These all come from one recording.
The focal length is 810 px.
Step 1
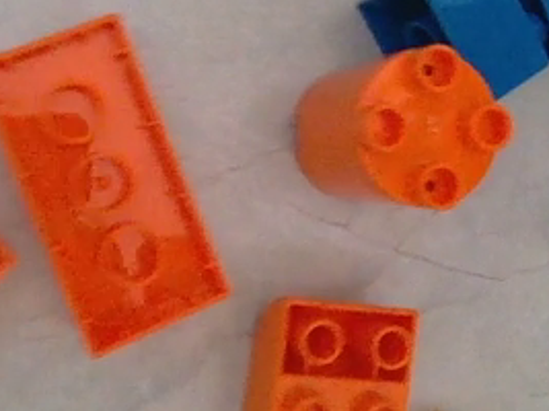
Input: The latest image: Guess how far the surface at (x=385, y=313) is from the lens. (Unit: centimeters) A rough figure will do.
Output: 18
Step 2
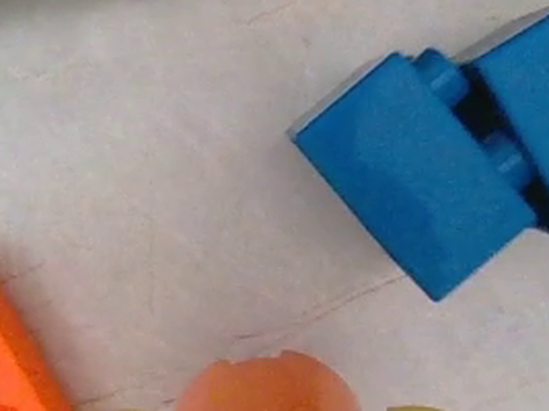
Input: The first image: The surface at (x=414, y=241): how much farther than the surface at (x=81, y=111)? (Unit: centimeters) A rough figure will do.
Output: 3
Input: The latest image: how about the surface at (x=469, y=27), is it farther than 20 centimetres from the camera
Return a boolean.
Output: false
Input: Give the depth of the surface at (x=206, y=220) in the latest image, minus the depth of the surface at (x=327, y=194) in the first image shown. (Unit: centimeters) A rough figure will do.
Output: -4
